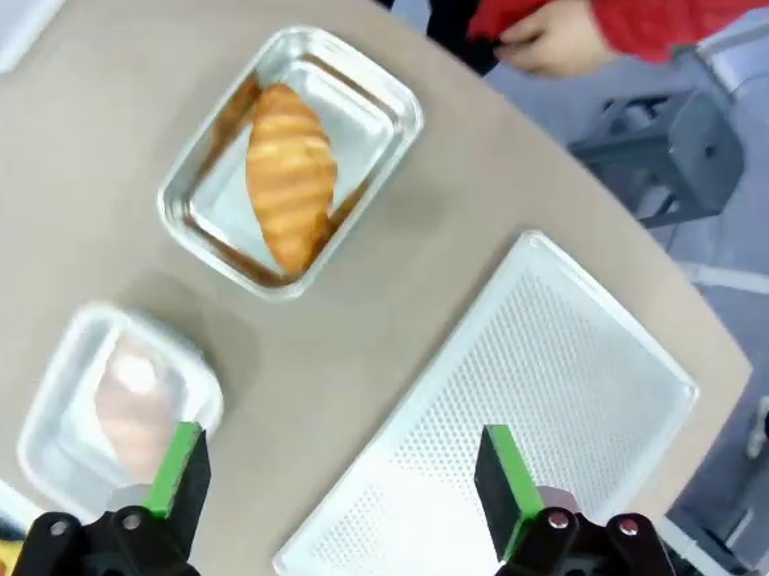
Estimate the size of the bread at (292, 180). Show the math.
Actual size ~ 14.1 cm
Opposite edges: (292, 90), (292, 274)
Apparent size = 274 - 90 = 184 px
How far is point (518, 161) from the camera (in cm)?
39.5
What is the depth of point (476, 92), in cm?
38.2
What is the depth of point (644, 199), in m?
1.290
